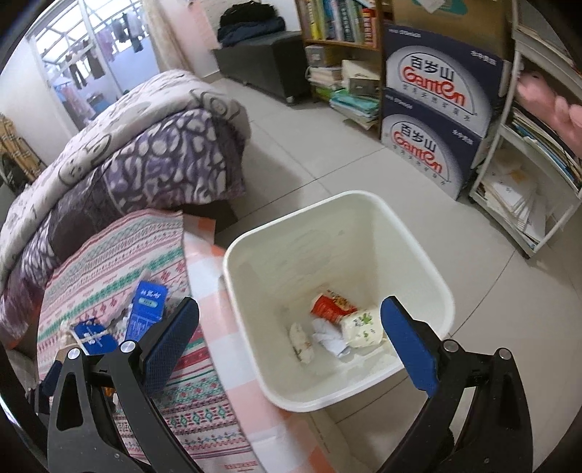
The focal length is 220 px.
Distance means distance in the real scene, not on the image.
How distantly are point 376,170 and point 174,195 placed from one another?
1.989ft

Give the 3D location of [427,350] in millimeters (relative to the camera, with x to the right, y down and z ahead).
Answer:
(49, 41, 63)

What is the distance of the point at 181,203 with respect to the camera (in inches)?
17.83

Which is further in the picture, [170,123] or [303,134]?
[303,134]

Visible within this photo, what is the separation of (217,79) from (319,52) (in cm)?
160.3

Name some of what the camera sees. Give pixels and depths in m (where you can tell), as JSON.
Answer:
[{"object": "white bin", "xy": [251, 291]}, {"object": "red cup", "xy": [329, 309], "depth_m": 0.425}]

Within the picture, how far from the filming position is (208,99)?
0.434 meters

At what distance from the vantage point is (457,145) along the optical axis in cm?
45.1

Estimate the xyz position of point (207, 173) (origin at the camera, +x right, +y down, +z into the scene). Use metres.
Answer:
(-0.166, -0.128, 0.409)

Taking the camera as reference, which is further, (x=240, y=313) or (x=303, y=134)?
(x=303, y=134)

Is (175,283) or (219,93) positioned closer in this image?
(175,283)

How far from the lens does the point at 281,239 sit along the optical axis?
310mm

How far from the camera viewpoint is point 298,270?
1.273 feet

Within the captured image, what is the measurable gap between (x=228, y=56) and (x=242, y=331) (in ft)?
6.156

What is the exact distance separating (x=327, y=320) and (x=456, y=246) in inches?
16.07

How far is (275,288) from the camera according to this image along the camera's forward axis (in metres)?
0.398

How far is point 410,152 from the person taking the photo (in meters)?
0.640

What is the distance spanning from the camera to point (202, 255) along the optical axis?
29.0 centimetres
